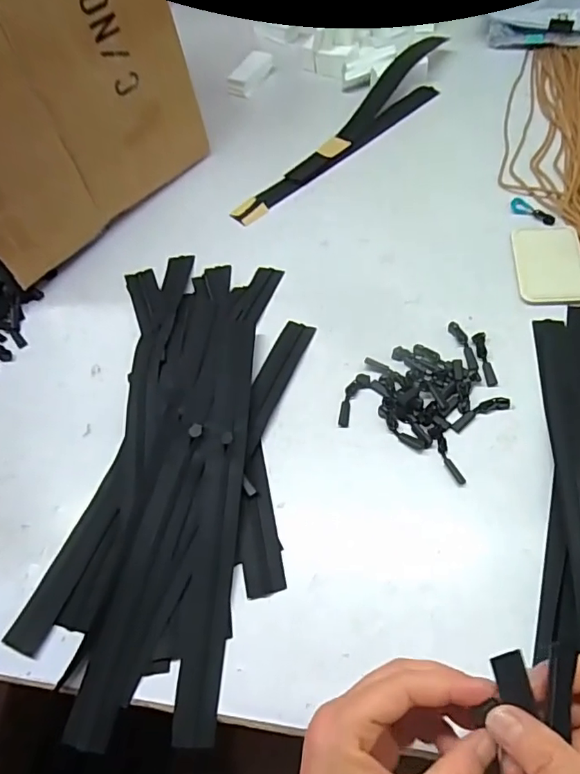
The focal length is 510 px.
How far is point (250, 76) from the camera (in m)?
0.728
